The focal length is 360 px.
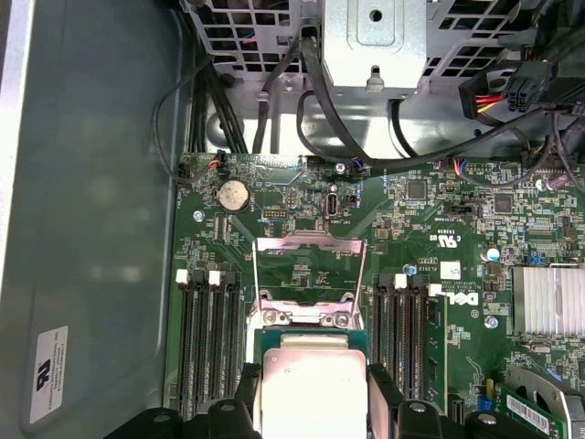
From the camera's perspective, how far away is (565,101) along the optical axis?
19.7 cm

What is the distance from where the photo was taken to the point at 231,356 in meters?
0.233

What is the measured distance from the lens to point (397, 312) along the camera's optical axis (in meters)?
0.232

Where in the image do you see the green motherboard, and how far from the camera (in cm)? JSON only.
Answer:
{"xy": [411, 229], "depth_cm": 24.1}

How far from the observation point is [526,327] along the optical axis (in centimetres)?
22.1

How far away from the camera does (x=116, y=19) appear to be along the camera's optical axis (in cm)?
15.7

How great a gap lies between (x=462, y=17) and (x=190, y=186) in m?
0.191

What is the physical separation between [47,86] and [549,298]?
27.8 centimetres

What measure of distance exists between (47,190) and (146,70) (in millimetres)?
106

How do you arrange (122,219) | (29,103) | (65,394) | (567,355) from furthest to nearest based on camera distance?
(567,355), (122,219), (65,394), (29,103)

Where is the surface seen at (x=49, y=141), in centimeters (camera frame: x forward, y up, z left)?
(11.3, 2.6, 7.7)

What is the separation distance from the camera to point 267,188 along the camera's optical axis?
24.6 centimetres

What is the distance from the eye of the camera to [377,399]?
0.128 metres

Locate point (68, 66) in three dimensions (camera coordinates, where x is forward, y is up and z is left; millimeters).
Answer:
(122, 54, 77)

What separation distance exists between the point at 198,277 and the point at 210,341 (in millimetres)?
46

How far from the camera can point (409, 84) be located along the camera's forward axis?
167 mm

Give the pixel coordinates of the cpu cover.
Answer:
[311,244]

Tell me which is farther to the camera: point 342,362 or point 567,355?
point 567,355

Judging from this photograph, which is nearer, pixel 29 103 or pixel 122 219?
pixel 29 103
